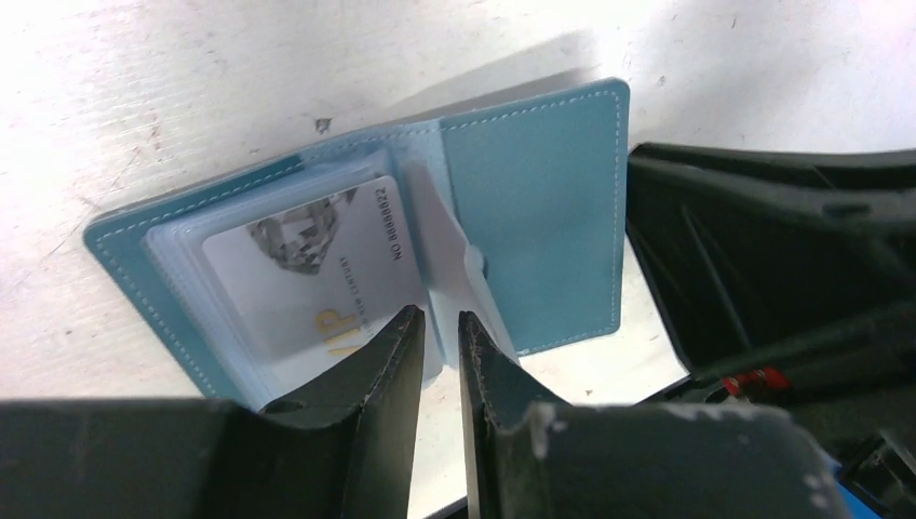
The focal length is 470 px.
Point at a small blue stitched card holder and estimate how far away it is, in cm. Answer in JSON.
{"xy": [449, 213], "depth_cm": 14.0}
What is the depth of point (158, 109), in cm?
11.6
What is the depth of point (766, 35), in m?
0.194
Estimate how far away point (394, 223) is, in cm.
14.3
